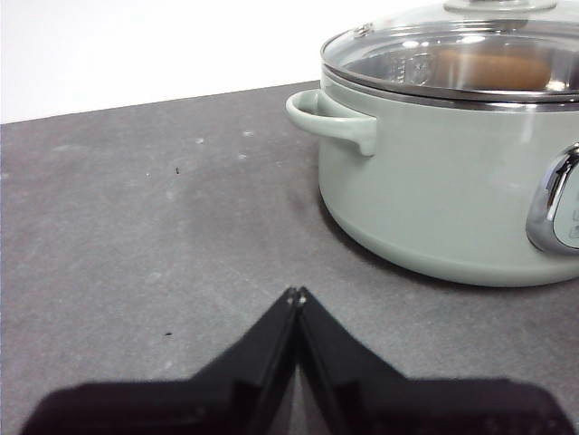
Judging from the image, how far is the surface at (x=314, y=153) from the surface at (x=165, y=342)?
11.4 inches
What's the depth to the surface at (x=200, y=282)?
12.5 inches
distance from camera to the surface at (x=232, y=257)?
13.3 inches
